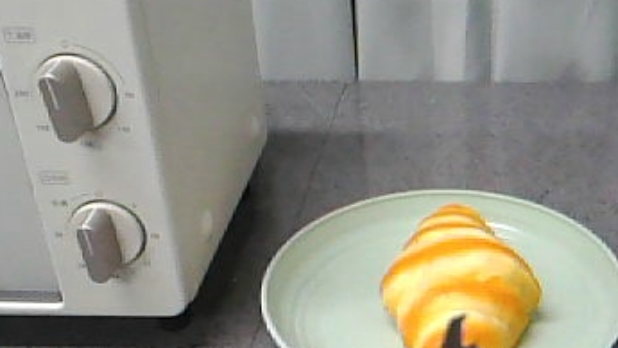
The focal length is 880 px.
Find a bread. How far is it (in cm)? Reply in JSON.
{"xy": [455, 269], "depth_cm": 44.7}
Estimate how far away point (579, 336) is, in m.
0.458
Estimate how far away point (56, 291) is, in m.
0.451
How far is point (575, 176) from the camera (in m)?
0.629
